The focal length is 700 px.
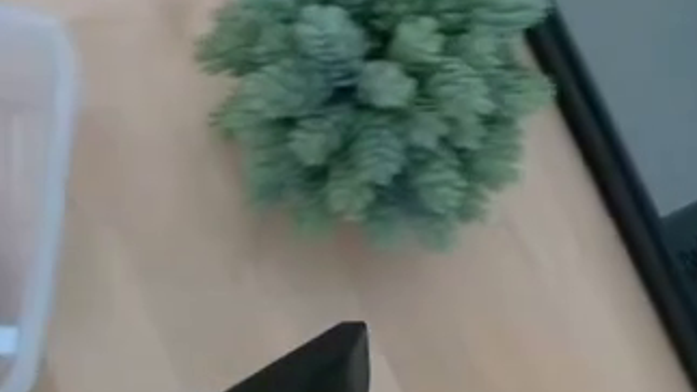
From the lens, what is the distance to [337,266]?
372 mm

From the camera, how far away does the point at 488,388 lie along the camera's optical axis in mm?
365

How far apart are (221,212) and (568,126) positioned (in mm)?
208

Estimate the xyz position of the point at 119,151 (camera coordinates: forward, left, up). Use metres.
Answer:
(0.372, 0.109, 0.021)

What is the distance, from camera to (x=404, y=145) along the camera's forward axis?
269mm

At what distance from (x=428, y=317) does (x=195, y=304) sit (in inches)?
4.61

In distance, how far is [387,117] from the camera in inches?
10.56

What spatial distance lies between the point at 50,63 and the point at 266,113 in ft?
0.40

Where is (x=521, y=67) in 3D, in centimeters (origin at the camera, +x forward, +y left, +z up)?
(30.1, -7.6, 5.7)

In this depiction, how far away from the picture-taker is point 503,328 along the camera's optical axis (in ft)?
1.23

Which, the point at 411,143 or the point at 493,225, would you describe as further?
the point at 493,225

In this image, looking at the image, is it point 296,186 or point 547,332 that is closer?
point 296,186

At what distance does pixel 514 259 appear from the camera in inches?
15.21

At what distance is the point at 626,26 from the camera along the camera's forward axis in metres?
1.46

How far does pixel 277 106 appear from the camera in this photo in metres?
0.26

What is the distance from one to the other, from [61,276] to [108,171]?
5.5 cm

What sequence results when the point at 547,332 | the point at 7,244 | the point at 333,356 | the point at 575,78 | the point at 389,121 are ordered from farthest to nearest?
the point at 575,78
the point at 547,332
the point at 7,244
the point at 389,121
the point at 333,356

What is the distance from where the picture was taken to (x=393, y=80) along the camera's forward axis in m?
0.26

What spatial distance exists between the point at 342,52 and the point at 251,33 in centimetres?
5.0

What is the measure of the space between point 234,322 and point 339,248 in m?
0.06

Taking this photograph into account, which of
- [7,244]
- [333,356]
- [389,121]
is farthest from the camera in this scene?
[7,244]

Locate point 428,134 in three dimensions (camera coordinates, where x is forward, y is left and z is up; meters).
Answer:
(0.266, -0.031, 0.023)

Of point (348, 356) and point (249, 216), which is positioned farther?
point (249, 216)
